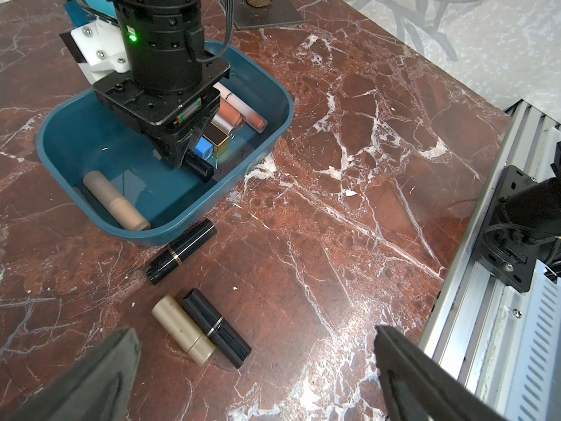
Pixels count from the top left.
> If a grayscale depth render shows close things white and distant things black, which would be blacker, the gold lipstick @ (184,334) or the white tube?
The white tube
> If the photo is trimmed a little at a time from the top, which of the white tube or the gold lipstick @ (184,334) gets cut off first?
The white tube
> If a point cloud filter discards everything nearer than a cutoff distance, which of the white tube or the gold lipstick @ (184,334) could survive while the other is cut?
The white tube
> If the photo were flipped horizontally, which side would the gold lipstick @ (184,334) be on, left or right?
Right
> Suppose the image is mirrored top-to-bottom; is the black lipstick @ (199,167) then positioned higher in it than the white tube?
Yes
